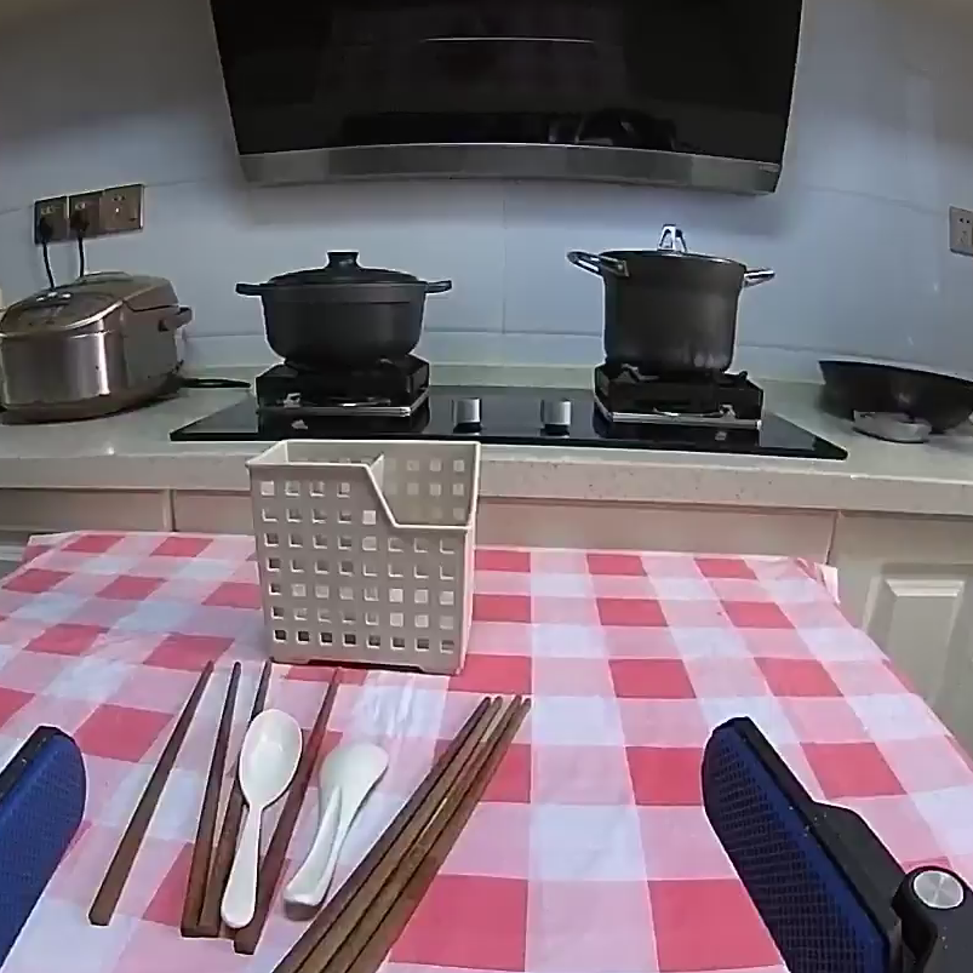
Edge to edge, how wide is the white perforated basket, in centimetres? Round it. Use a full sentence.
=> The real width of the white perforated basket is roughly 15 cm.
Along the viewing direction, how far away is the white spoon seen at <272, 743>, in centimetres? Round it. Use a full sentence.
=> Along the camera's viewing axis, the white spoon seen at <272, 743> is 40 cm out.
Report the depth value at the white perforated basket. Give it in centimetres. Round it. Use a full sentence.
=> The depth of the white perforated basket is 49 cm.
